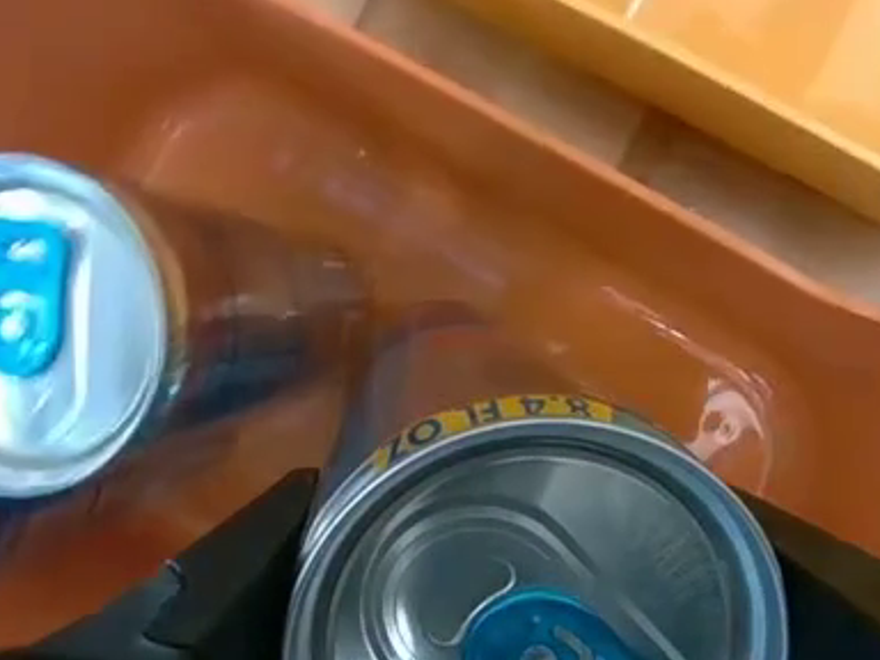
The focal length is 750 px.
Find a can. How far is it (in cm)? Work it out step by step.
Position in the image: (537, 626)
Endpoints: (305, 543), (765, 540)
Apparent size = sqrt((765 - 305)**2 + (543 - 540)**2) = 460 px
True size ~ 4.7 cm
Distance from the camera = focal length * true size / apparent size = 750 * 4.7 / 460 = 7.7 cm
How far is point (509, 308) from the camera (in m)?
0.232
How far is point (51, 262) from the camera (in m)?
0.112
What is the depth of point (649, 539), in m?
0.078
